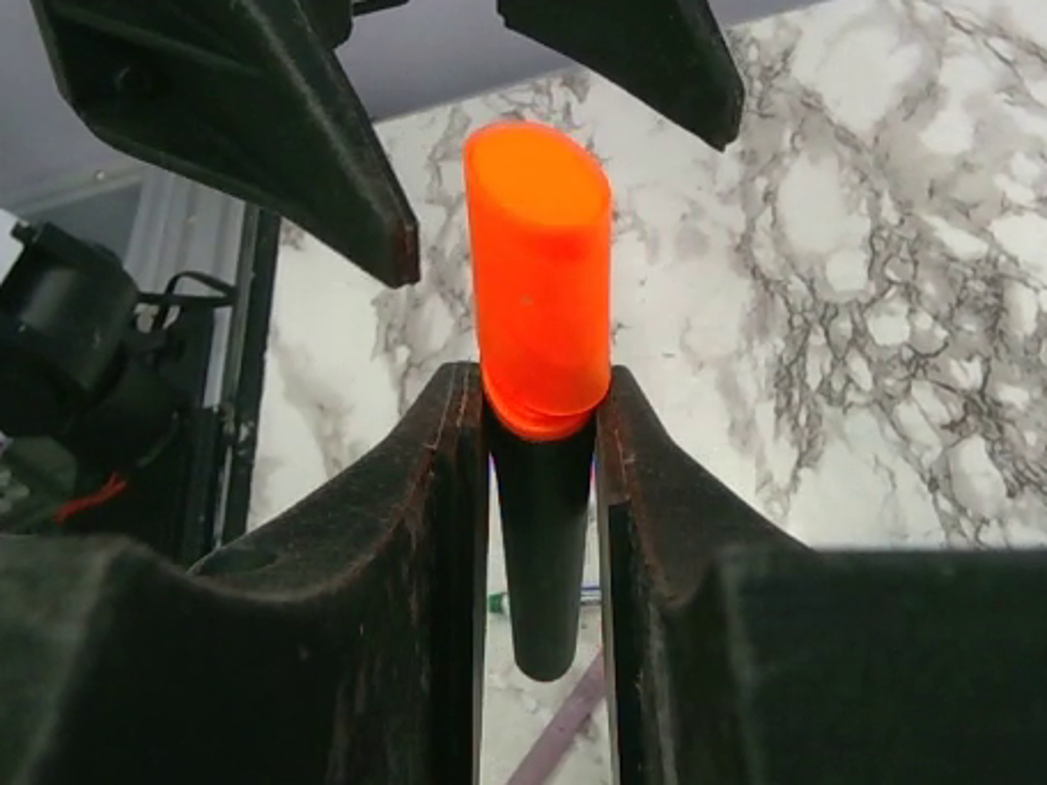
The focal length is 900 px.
how long is the cap
Give it in cm. Format: JSON -> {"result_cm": 4.2}
Quick one: depth of the cap (cm)? Format: JSON -> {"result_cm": 10.4}
With the gripper opened to 4 cm, will the cap fit between the fingers? Format: JSON -> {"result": true}
